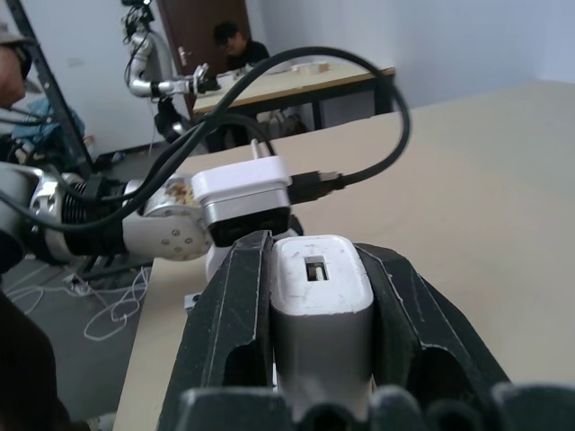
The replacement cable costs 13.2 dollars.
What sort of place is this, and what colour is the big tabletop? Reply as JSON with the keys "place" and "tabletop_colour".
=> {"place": "indoor workspace or lab", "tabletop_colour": "beige"}
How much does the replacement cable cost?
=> The replacement cable costs 13.2 dollars.
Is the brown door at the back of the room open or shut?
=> It looks shut.
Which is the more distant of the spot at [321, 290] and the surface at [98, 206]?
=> The surface at [98, 206]
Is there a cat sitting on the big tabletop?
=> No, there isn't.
